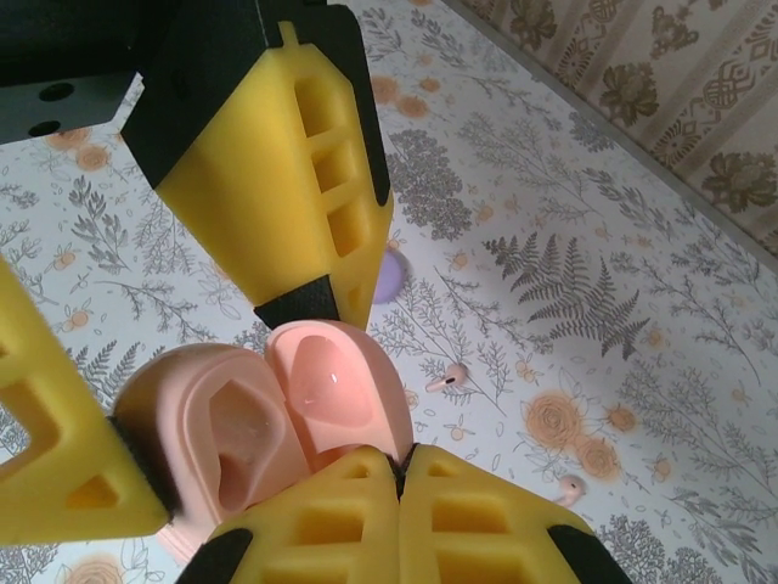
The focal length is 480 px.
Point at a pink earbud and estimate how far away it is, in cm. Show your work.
Position in the image: (455, 371)
Opposite edges: (436, 391), (464, 367)
Size in the image = √((464 − 436)² + (391 − 367)²) = 37 px
Actual size ≈ 2.9 cm
Depth = focal length × actual size / size in the image = 480 × 2.9 / 37 = 37.6 cm
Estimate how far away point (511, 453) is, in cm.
35.8
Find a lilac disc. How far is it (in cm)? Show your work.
Position in the image: (393, 274)
Opposite edges: (385, 302), (396, 254)
Size in the image = √((396 − 385)² + (302 − 254)²) = 49 px
Actual size ≈ 4.1 cm
Depth = focal length × actual size / size in the image = 480 × 4.1 / 49 = 40.2 cm
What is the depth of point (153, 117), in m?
0.10
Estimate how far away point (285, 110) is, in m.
0.08
